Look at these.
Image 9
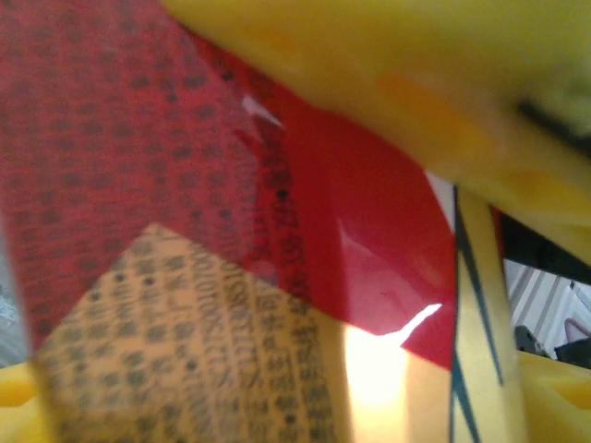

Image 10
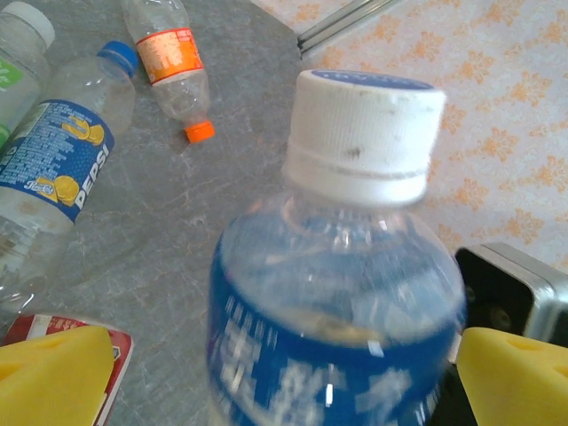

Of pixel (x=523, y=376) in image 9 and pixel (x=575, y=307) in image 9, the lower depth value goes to pixel (x=523, y=376) in image 9.
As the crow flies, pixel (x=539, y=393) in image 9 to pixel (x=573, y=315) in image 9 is 0.680m.
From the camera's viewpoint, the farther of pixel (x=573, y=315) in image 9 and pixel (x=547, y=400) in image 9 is pixel (x=573, y=315) in image 9.
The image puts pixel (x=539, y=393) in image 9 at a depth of 0.065m.
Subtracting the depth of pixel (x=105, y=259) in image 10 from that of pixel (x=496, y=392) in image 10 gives -0.216m.
